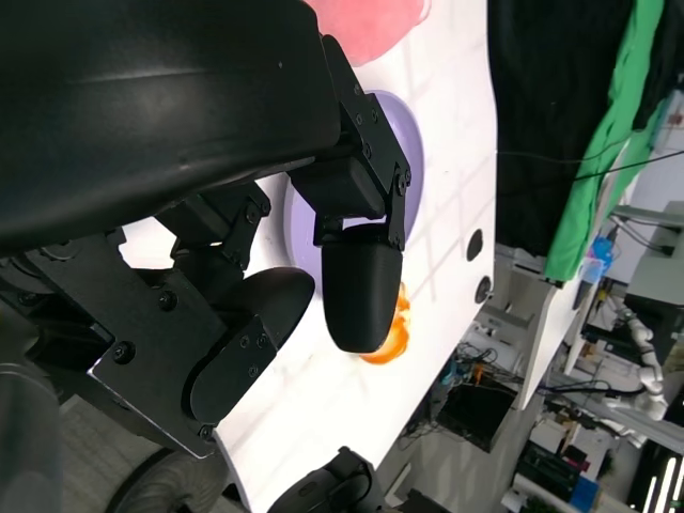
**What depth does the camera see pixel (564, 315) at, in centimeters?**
Maybe 145.3 centimeters.

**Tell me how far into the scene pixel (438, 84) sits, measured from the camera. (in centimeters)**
The depth is 47.6 centimeters.

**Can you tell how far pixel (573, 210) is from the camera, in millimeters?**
Pixel (573, 210) sits about 935 millimeters away.

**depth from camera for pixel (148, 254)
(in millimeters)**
It's roughly 265 millimeters from the lens.

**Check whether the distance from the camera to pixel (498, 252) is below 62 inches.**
Yes

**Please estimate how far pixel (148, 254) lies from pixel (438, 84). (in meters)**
It's about 0.366 meters.

